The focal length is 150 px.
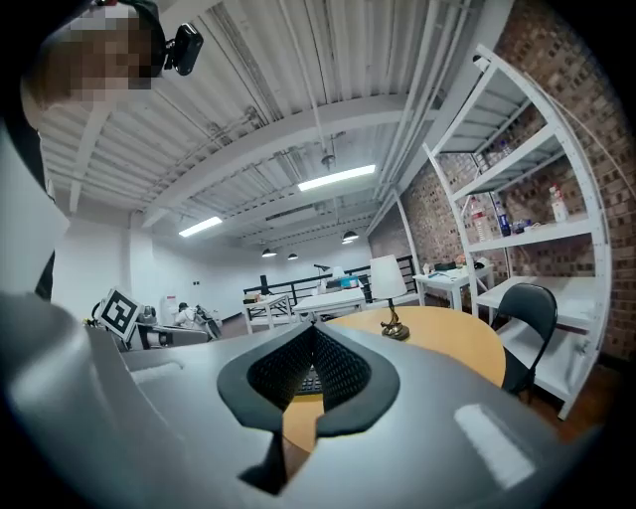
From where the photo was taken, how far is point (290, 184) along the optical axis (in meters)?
3.04

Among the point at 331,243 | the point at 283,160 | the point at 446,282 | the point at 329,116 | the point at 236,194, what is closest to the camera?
the point at 446,282

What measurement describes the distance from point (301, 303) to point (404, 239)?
3.06 meters

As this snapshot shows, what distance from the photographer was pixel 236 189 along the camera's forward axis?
8.893 ft

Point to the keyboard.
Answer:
(312, 384)

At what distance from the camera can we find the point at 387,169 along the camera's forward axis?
7.741 ft

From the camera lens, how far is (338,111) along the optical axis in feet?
4.45

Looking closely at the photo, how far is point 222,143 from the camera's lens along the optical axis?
5.300 ft

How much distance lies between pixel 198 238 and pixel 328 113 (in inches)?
185.59

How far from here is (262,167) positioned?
2.34 m

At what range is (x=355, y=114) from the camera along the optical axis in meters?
1.31

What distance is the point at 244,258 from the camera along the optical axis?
226.98 inches

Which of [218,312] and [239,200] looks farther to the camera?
[218,312]

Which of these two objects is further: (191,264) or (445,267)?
(191,264)

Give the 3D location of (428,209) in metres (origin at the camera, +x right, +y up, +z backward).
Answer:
(1.962, 0.704, -2.185)

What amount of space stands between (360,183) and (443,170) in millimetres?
1830

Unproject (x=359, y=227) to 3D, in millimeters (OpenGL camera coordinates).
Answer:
(1544, 801, -5112)

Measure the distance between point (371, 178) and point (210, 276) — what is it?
5256 millimetres
